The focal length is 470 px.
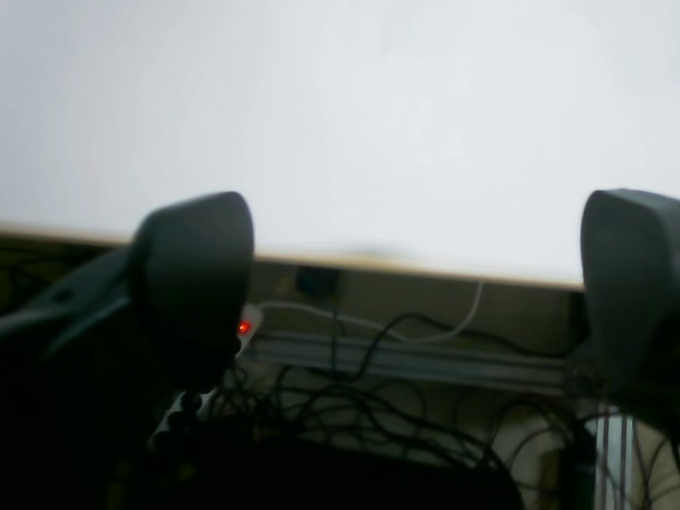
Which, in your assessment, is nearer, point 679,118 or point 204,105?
point 679,118

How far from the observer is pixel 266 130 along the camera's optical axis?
20.9 centimetres

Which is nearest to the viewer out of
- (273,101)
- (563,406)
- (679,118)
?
(679,118)

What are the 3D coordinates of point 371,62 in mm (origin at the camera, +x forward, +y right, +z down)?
(197, 14, -82)

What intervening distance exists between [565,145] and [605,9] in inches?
2.32

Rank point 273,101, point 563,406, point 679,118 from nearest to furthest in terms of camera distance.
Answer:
point 679,118 → point 273,101 → point 563,406

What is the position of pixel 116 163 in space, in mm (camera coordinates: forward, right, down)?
(232, -99, -41)

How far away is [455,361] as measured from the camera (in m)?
0.885

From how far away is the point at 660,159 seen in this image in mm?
150

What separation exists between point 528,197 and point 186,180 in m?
0.146

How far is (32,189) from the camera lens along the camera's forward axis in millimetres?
246

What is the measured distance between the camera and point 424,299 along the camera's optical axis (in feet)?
3.045

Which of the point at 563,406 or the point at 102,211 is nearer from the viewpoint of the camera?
the point at 102,211

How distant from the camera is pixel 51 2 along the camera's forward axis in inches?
10.41

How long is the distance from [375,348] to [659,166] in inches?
32.58

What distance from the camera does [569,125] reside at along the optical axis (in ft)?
0.539

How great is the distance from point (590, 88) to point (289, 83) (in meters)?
0.126

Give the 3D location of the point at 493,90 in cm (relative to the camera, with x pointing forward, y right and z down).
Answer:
(17.7, 6.1, -6.6)

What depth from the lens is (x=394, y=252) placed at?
17.9 cm

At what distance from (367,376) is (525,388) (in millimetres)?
311

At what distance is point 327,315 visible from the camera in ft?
3.258

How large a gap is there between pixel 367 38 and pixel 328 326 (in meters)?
0.826

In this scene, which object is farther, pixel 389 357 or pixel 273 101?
pixel 389 357
